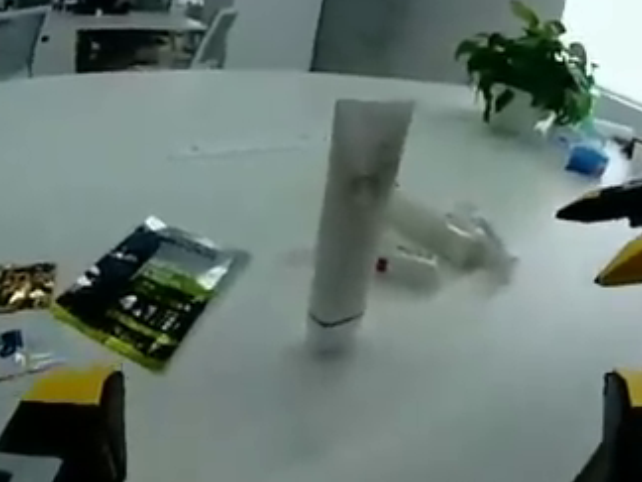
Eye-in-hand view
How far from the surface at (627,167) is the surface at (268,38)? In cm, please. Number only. 264.7
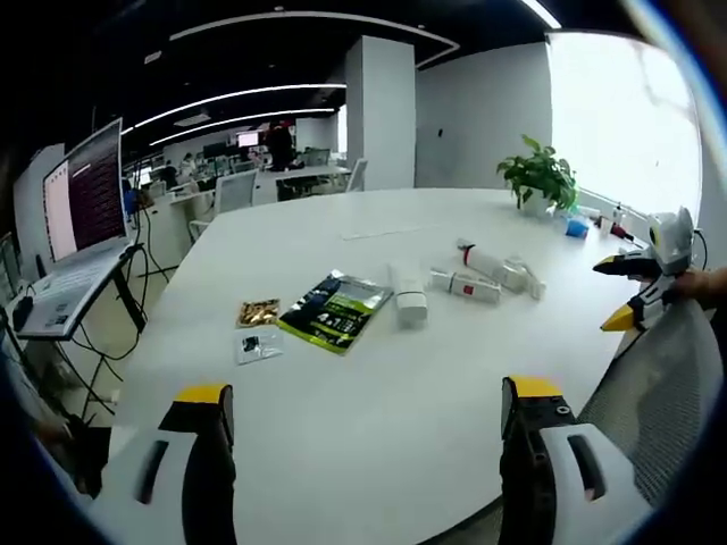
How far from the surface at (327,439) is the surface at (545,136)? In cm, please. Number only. 289.1
